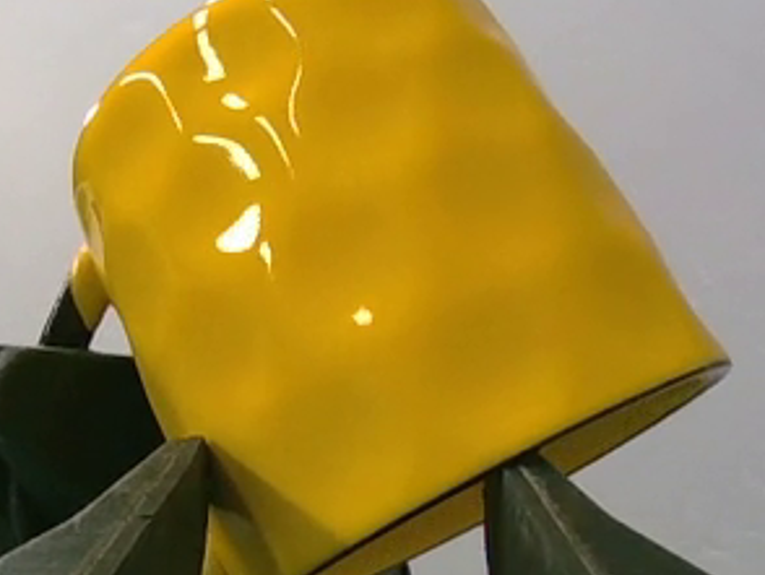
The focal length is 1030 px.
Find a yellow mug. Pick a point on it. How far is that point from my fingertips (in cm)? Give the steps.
Where the fingertips would meet: at (345, 458), depth: about 14.9 cm
Yellow mug: at (381, 277), depth: about 13.6 cm
Forward = object depth - fingertip depth = 13.6 - 14.9 = -1.3 cm
Right of the fingertips: about 0.5 cm
Down from the fingertips: about -2.6 cm
Total distance = sqrt(forward^2 + right^2 + down^2) = sqrt((-1.3)^2 + 0.5^2 + (-2.6)^2) = 2.9 cm
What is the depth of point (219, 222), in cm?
14.6
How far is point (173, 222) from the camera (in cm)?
15.1
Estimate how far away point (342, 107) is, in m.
0.145
